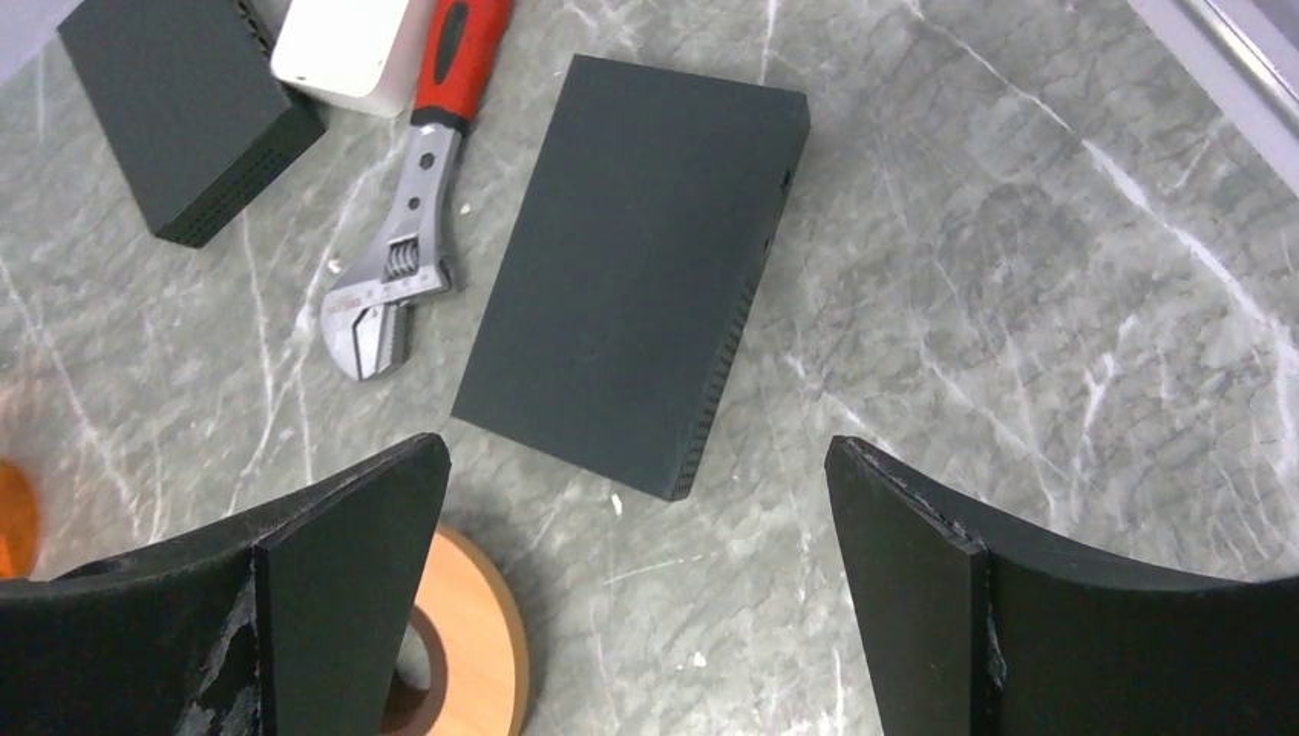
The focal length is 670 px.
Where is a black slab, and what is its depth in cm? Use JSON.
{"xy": [636, 269], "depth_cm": 25.6}
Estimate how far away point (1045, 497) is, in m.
0.229
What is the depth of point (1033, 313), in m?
0.238
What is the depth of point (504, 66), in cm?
31.5
